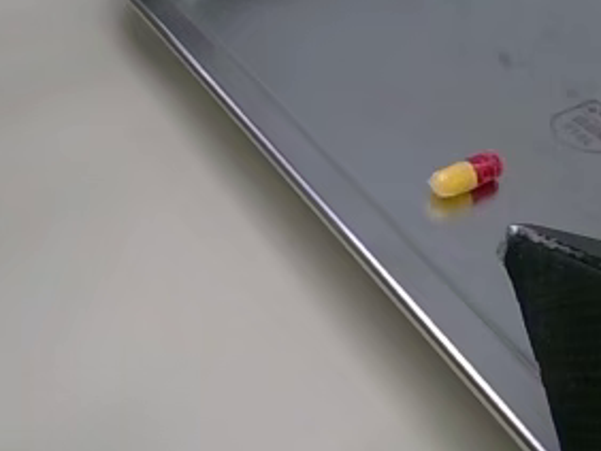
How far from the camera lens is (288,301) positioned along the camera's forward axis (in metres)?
0.207

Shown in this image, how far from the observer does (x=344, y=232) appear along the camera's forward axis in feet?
0.616

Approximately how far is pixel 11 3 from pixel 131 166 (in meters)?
0.118

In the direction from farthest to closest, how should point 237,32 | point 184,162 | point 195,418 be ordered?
1. point 237,32
2. point 184,162
3. point 195,418

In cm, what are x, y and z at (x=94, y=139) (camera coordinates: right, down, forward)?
(-6.3, -2.7, 25.0)

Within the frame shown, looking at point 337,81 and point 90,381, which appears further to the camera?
point 337,81

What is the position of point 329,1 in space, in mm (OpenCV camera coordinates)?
(10, -83, 310)

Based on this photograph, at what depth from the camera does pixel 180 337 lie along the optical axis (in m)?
0.196

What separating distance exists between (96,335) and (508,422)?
9.4 centimetres

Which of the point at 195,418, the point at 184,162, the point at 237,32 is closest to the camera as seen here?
the point at 195,418

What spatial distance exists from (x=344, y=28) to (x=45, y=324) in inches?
6.16

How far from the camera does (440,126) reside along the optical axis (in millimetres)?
256

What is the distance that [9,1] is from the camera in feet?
1.022

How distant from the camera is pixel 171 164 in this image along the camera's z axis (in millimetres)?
242

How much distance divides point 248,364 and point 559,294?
4.13 inches

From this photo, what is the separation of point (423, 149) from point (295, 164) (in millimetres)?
56

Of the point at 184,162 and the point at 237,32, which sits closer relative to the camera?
the point at 184,162

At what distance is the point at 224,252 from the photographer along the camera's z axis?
0.714 feet

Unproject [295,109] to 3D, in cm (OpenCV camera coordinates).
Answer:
(-0.2, -3.5, 25.2)

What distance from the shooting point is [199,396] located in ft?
0.607

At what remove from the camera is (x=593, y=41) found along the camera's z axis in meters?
0.290

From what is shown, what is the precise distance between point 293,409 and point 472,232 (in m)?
0.069
